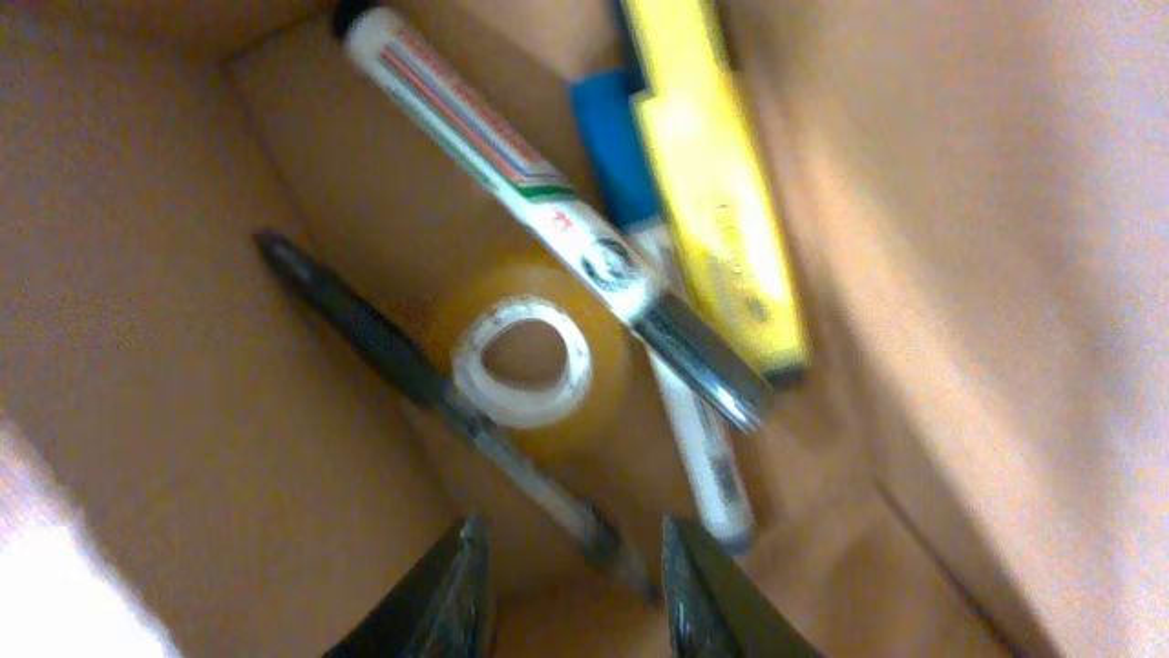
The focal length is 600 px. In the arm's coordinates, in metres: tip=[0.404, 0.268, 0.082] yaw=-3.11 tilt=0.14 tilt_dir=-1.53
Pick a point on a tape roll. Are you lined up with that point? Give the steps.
Tape roll: pixel (554, 412)
Spot straight below the gripper: (580, 368)
Gap right in the image ≈ -0.008 m
Gap up in the image ≈ -0.014 m
Image right, in the arm's axes = (cos(yaw), sin(yaw)) = (cos(-3.11), sin(-3.11)) = (-1.000, -0.032)
Image up, in the arm's axes = (-sin(yaw), cos(yaw)) = (0.032, -1.000)
Move = gap right × image right + gap up × image up = -0.008 × (-1.000, -0.032) + (-0.014) × (0.032, -1.000) = (0.008, 0.014) m
New position = tip + move = (0.404, 0.268) + (0.008, 0.014) = (0.412, 0.282) m
Length of the move = √(0.008² + 0.014²) = 0.016 m
Lined up (within 0.02 m)? 0.016 < 0.02, so yes
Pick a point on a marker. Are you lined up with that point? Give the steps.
Marker: pixel (388, 48)
Spot straight below the gripper: (580, 368)
Gap right in the image ≈ -0.048 m
Gap up in the image ≈ 0.085 m
Image right, in the arm's axes = (cos(yaw), sin(yaw)) = (cos(-3.11), sin(-3.11)) = (-1.000, -0.032)
Image up, in the arm's axes = (-sin(yaw), cos(yaw)) = (0.032, -1.000)
Move = gap right × image right + gap up × image up = -0.048 × (-1.000, -0.032) + 0.085 × (0.032, -1.000) = (0.051, -0.083) m
New position = tip + move = (0.404, 0.268) + (0.051, -0.083) = (0.455, 0.185) m
Length of the move = √(0.051² + (-0.083)²) = 0.097 m
Lined up (within 0.02 m)? 0.097 ≥ 0.02, so no
